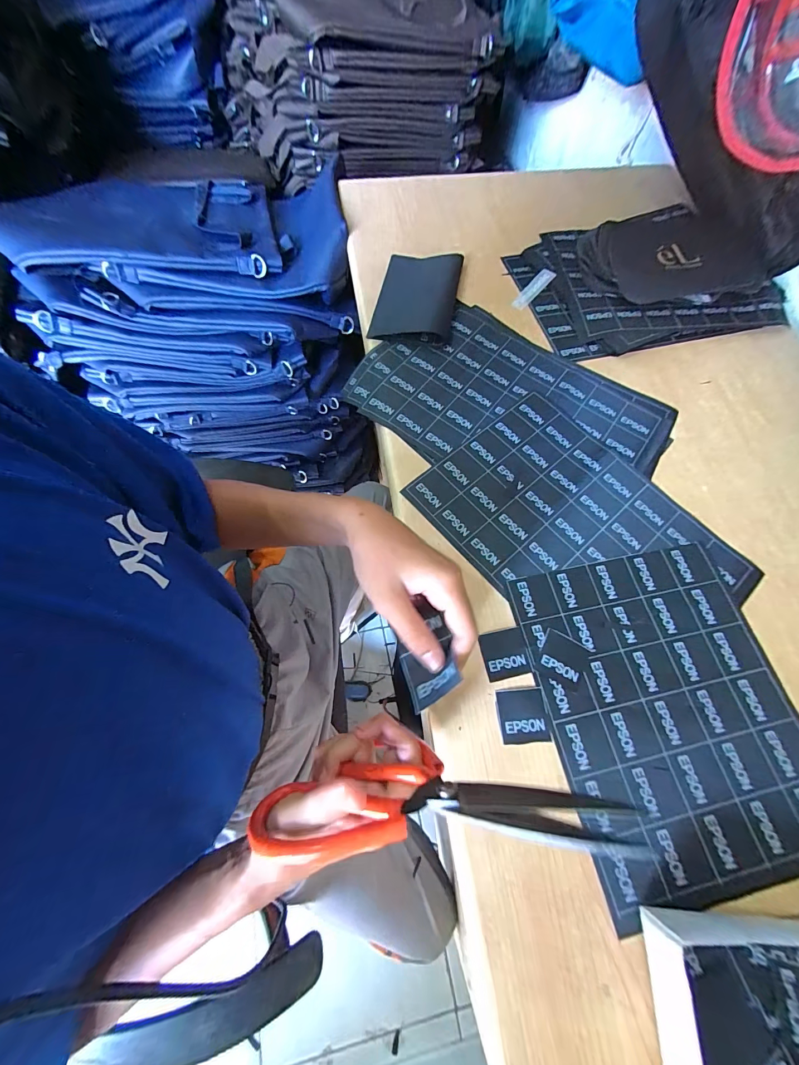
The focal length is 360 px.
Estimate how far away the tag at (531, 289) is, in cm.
48.4
